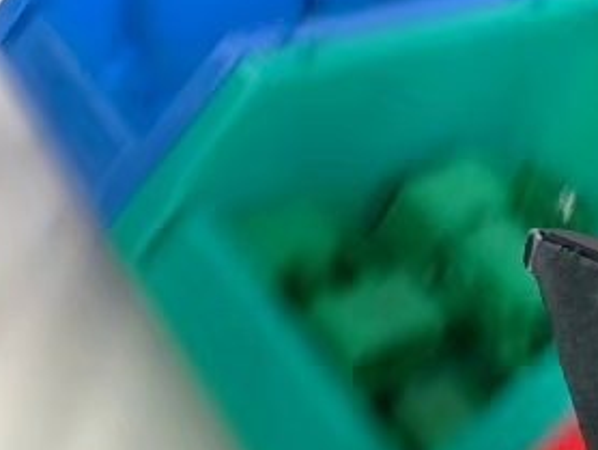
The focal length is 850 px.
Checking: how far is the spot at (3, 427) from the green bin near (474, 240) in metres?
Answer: 0.136
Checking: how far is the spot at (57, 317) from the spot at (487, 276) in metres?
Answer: 0.121
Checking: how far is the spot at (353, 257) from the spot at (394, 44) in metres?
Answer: 0.060
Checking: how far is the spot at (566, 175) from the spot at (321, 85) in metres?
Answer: 0.109
